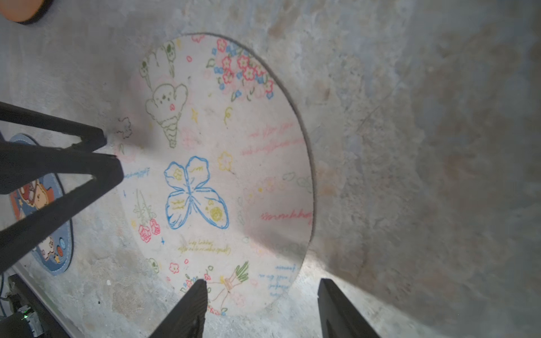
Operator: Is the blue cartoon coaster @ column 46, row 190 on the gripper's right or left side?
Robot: Left.
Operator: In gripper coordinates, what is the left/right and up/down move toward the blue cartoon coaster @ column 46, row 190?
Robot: Left by 0.279 m, down by 0.033 m.
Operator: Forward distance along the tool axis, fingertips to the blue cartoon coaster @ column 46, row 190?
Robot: ~0.145 m.
